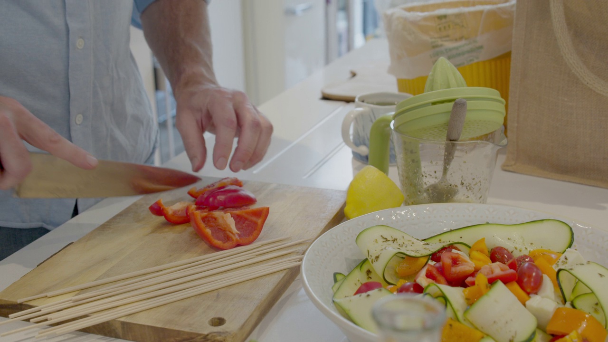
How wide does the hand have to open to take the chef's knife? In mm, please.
42 millimetres
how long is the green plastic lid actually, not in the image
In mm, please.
117 millimetres
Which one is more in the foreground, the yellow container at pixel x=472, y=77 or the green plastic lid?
the green plastic lid
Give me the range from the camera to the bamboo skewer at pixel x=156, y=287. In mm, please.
799 millimetres
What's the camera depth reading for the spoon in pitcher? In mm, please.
886 millimetres
